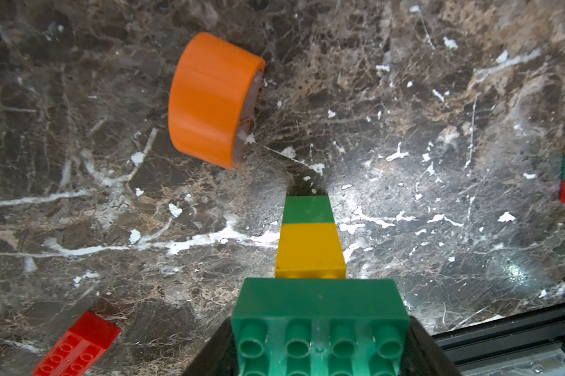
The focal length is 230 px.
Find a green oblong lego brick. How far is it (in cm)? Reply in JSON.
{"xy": [321, 314], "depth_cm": 8.0}
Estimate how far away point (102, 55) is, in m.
0.131
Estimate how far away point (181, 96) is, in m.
0.107
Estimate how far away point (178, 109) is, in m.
0.109
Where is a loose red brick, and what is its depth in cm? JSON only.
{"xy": [76, 350], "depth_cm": 18.8}
